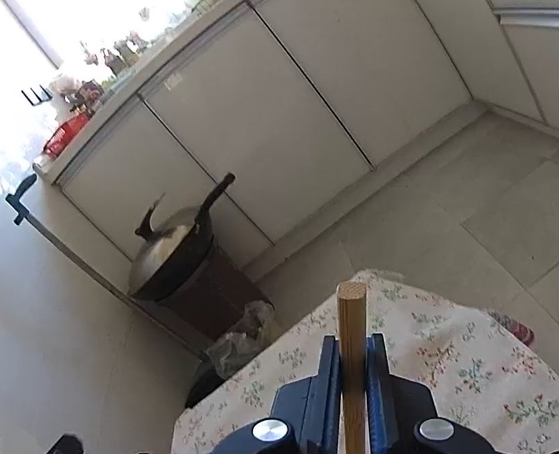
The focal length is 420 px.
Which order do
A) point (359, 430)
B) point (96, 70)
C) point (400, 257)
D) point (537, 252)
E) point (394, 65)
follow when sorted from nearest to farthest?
point (359, 430), point (537, 252), point (400, 257), point (394, 65), point (96, 70)

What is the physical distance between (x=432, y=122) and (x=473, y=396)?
1053 mm

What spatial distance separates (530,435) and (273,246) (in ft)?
3.698

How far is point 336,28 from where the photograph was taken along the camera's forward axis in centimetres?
108.8

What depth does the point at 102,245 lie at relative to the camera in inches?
49.43

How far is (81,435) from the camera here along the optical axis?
0.725m

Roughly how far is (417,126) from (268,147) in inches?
18.57

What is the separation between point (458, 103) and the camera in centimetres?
121.2

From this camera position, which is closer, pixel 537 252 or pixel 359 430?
pixel 359 430

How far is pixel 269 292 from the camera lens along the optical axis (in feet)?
4.472

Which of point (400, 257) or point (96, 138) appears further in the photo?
point (96, 138)

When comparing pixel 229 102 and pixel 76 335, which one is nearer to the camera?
pixel 76 335

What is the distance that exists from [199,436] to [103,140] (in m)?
0.911

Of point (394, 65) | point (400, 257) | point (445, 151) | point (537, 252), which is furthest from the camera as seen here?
point (445, 151)

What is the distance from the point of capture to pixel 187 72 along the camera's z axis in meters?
1.115

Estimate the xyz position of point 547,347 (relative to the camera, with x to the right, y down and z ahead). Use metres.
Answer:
(0.446, 0.204, 0.578)

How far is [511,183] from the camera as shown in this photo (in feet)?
3.070

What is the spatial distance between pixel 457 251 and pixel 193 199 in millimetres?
785

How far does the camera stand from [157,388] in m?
1.040

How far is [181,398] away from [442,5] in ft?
4.232

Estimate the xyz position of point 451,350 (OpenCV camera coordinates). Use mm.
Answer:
(189, 139, 423)

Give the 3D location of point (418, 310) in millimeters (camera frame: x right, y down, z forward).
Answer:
(178, 109, 511)

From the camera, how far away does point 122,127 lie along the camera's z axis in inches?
45.70
